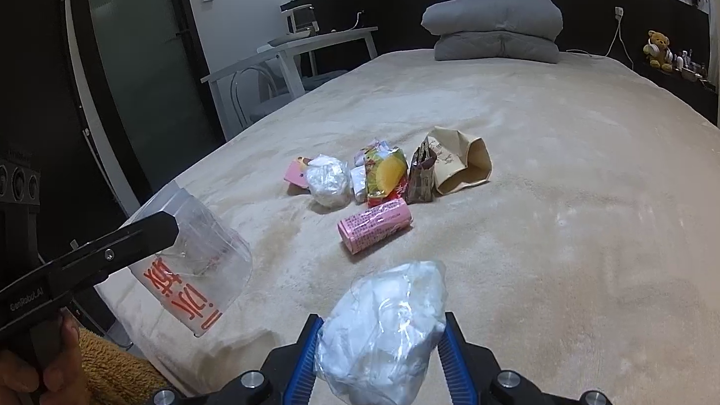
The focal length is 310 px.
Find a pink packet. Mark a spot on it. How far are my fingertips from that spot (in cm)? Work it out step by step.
Where the fingertips would meet: pixel (380, 331), depth ≈ 12.9 cm
Pink packet: pixel (375, 223), depth ≈ 26.8 cm
Forward = object depth - fingertip depth = 26.8 - 12.9 = 13.9 cm
Right of the fingertips ≈ -0.4 cm
Down from the fingertips ≈ -5.7 cm
Straight-line distance = √(forward² + right² + down²) = √(13.9² + (-0.4)² + (-5.7)²) = 15.0 cm
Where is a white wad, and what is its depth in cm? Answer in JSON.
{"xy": [327, 179], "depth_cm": 33.5}
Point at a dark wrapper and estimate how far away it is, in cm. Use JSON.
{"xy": [422, 171], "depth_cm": 30.6}
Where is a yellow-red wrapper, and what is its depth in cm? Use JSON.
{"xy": [386, 174], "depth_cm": 32.6}
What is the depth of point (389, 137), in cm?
45.9
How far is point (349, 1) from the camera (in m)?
1.547
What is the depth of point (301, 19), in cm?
138.2
